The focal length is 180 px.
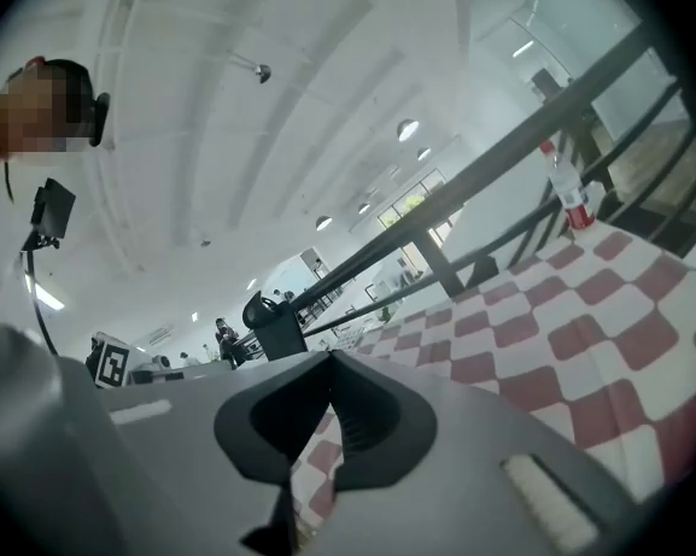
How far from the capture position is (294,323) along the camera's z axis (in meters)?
0.926

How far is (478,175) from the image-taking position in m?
0.428

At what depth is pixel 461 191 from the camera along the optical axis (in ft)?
1.542

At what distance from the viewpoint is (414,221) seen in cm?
58.0

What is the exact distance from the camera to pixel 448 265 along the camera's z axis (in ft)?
2.003
